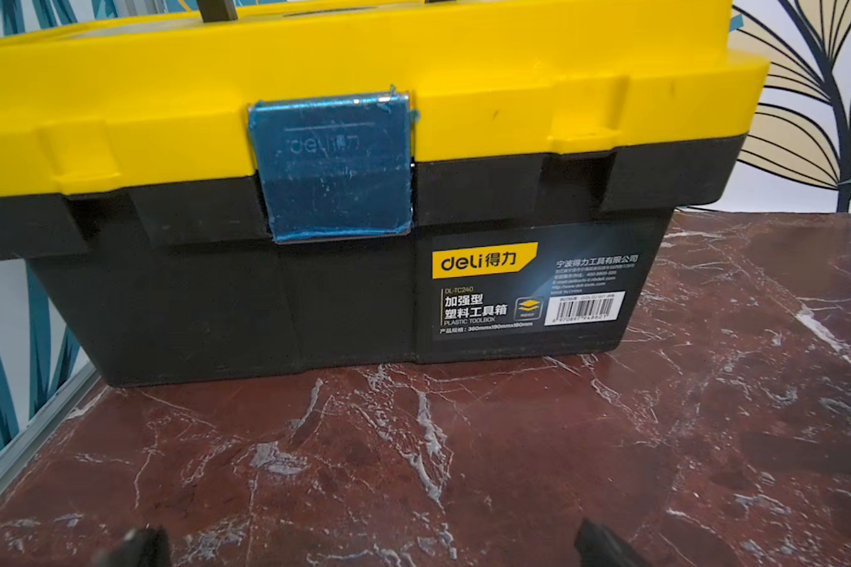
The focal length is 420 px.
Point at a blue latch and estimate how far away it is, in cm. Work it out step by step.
Location: (331, 146)
Endpoints: (259, 174), (410, 160)
Apparent span = √((410 − 259)² + (174 − 160)²) = 152 px
Physical span ≈ 6.3 cm
Depth = focal length × physical span / apparent span = 420 × 6.3 / 152 = 17.4 cm
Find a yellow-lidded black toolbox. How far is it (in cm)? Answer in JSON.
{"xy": [373, 177], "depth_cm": 17.9}
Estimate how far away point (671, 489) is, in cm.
20.0
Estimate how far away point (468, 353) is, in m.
0.259
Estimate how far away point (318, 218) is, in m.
0.189
